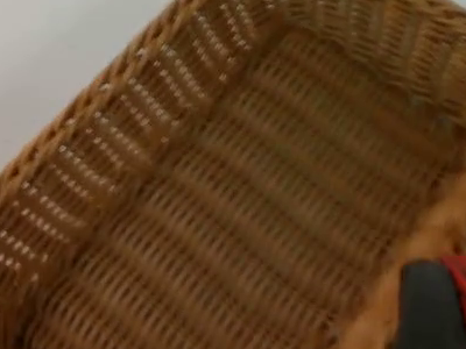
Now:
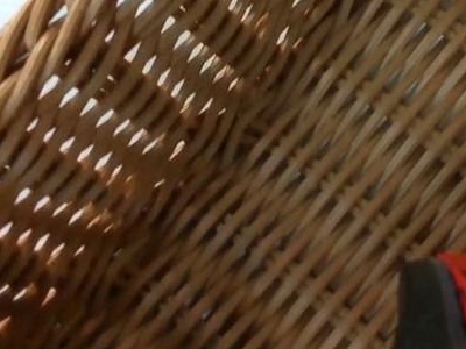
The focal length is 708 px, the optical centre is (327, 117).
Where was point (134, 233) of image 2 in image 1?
[148, 163]
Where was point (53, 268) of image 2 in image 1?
[114, 172]
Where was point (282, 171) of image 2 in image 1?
[220, 136]
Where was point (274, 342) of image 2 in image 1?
[216, 209]
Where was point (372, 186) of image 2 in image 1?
[262, 142]
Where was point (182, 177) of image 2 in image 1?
[172, 139]
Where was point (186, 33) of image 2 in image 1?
[184, 67]
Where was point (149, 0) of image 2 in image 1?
[172, 51]
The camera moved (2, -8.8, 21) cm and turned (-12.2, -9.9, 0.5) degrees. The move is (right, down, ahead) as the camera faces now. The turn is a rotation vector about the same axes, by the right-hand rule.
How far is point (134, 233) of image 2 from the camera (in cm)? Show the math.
In image 1: (148, 163)
Lens distortion: small
Corrected for the turn = (148, 163) rotated by (12.2, 9.9, -0.5) degrees = (273, 13)
Parallax in y = 13 - 233 = -220 px
Pixels from centre = 13 - 117 = -104 px
Depth = (focal length * move down - pixels from centre * move ahead) / parallax = (708 * (-8.8) - (-104) * 21) / (-220) = (-6230.4 - (-2184)) / (-220) = -4046.4 / (-220) = 18.4 cm
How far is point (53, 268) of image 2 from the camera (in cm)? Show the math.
In image 1: (114, 172)
Lens distortion: small
Corrected for the turn = (114, 172) rotated by (12.2, 9.9, -0.5) degrees = (241, 22)
Parallax in y = 22 - 268 = -246 px
Pixels from centre = 22 - 117 = -95 px
Depth = (focal length * move down - pixels from centre * move ahead) / parallax = (708 * (-8.8) - (-95) * 21) / (-246) = (-6230.4 - (-1995)) / (-246) = -4235.4 / (-246) = 17.2 cm
